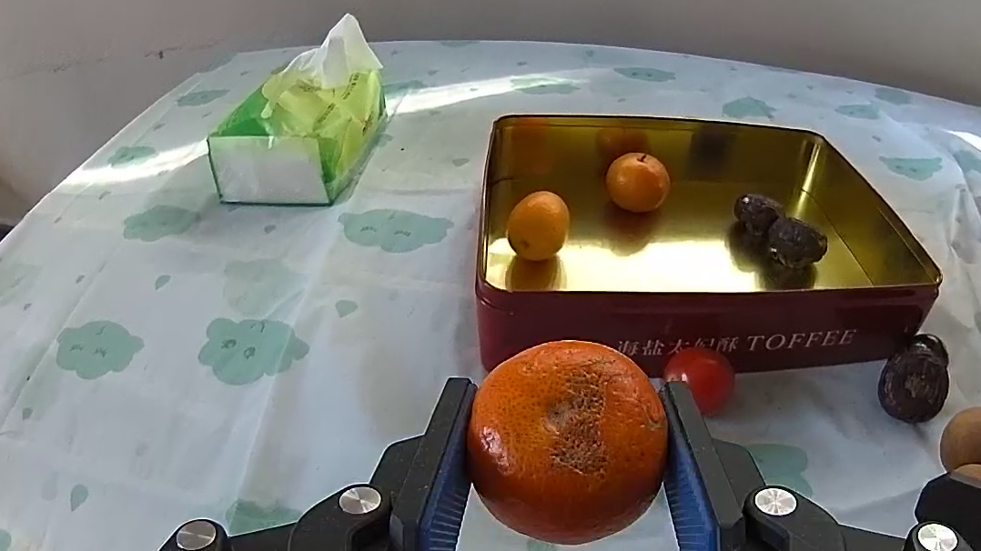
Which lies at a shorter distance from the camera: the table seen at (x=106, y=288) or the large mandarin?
large mandarin
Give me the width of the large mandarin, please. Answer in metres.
0.038
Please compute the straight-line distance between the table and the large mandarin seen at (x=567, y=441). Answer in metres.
0.336
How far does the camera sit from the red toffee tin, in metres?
0.239
